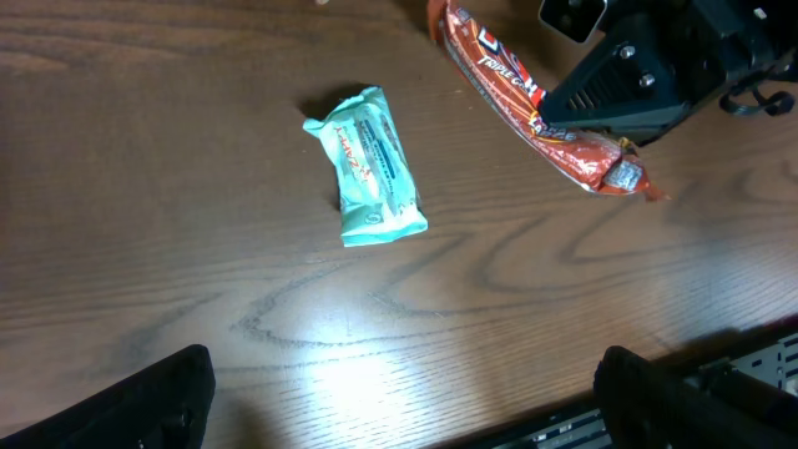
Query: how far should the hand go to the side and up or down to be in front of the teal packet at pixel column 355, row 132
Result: left 1.3 in and up 0.1 in
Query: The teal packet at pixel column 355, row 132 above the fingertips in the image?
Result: yes
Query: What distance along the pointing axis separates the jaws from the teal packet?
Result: about 9.0 in
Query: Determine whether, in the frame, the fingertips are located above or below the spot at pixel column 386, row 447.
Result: above
